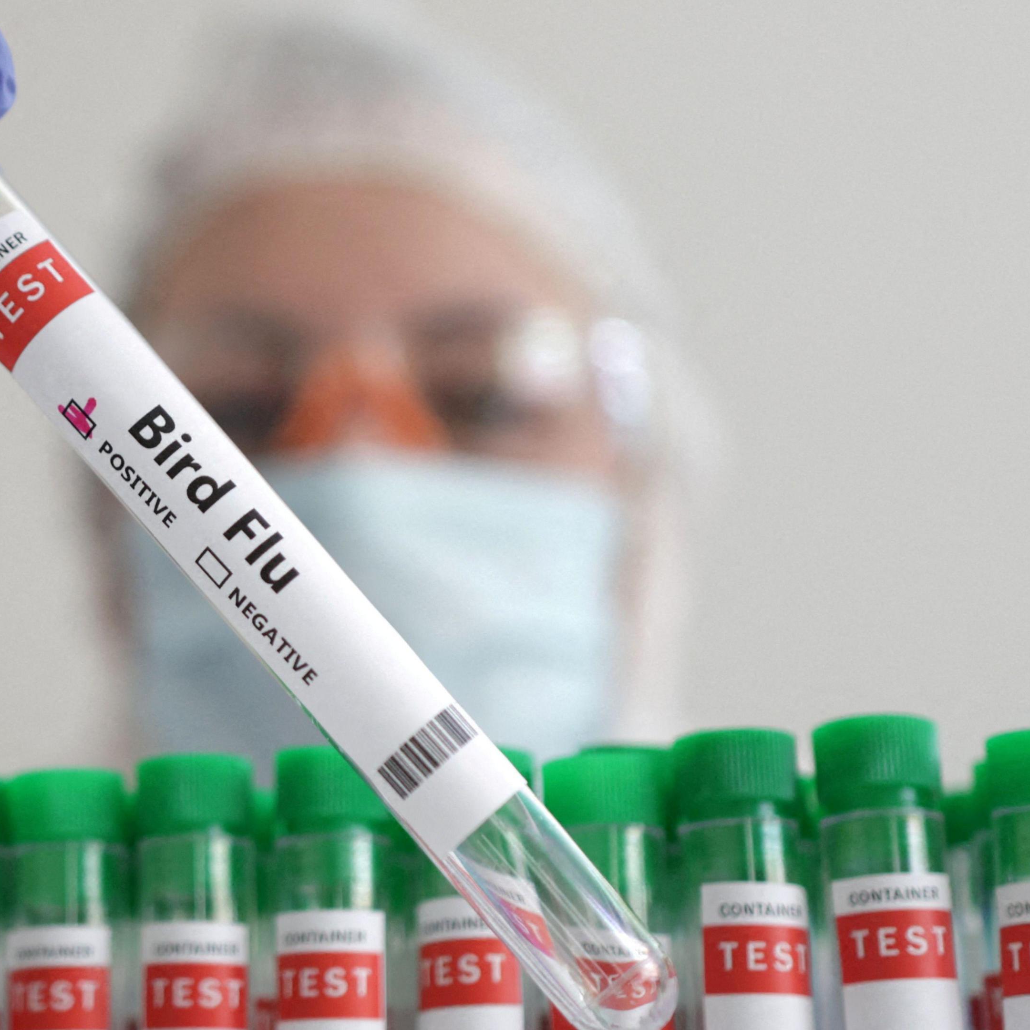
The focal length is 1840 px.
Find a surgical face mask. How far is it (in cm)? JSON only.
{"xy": [431, 583], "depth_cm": 45.4}
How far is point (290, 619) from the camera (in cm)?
23.1
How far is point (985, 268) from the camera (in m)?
0.557
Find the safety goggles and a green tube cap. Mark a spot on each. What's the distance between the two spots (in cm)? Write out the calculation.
Safety goggles: at (418, 380), depth ≈ 49.2 cm
Green tube cap: at (876, 763), depth ≈ 25.1 cm
Gap across the image ≈ 8.3 cm
Depth gap = 49.2 - 25.1 = 24.1 cm
Total distance = √(gap across the image² + depth gap²) = √(8.3² + 24.1²) = 25.5 cm
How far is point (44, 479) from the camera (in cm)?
60.6
